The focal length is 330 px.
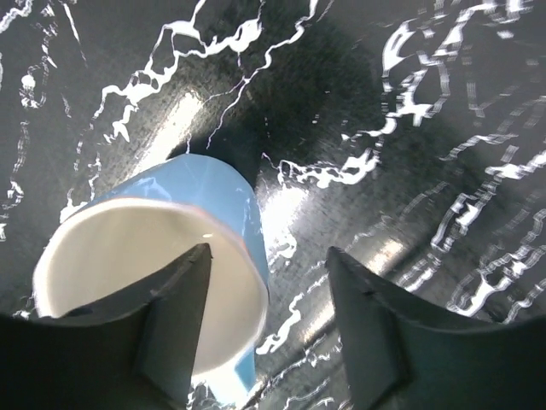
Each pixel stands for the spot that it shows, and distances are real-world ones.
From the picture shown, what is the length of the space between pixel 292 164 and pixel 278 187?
0.018 meters

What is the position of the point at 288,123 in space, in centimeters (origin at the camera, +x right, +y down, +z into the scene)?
(0.9, -5.3, 20.8)

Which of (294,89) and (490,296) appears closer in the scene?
(294,89)

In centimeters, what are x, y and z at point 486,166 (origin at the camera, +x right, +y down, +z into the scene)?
(14.4, -2.8, 22.3)

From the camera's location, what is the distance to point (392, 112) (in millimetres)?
208

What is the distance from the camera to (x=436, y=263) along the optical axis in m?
0.249

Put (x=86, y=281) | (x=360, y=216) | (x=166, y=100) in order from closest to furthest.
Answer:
(x=86, y=281), (x=166, y=100), (x=360, y=216)

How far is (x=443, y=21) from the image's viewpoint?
7.51 inches

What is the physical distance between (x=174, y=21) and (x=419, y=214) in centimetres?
19.9

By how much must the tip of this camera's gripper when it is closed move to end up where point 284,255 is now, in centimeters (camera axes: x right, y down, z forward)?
(0.9, 1.5, 9.3)

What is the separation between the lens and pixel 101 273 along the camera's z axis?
0.136m

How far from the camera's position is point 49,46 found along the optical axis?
188 millimetres

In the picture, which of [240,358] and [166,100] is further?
[166,100]

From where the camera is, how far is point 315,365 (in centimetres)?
28.1

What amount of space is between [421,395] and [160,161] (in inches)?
7.61

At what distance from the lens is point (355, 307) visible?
0.329 feet

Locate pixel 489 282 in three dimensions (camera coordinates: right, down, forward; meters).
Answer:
(0.167, 0.058, 0.256)

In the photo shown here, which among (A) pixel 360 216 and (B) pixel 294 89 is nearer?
(B) pixel 294 89

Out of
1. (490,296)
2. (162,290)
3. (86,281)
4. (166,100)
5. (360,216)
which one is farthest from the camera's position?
(490,296)

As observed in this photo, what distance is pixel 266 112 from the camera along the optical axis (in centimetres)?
20.6

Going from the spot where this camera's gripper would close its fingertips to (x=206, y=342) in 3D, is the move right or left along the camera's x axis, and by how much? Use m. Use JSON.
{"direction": "left", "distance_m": 0.028}

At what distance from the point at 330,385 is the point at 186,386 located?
222 millimetres

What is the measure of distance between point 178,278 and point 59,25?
0.579 feet

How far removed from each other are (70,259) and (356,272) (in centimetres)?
10.2

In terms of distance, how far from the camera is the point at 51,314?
11.8 cm

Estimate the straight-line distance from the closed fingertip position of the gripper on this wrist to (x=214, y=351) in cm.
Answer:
4.8

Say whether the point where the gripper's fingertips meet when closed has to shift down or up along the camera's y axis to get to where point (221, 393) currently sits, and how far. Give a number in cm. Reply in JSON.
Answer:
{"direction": "down", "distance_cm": 6.4}
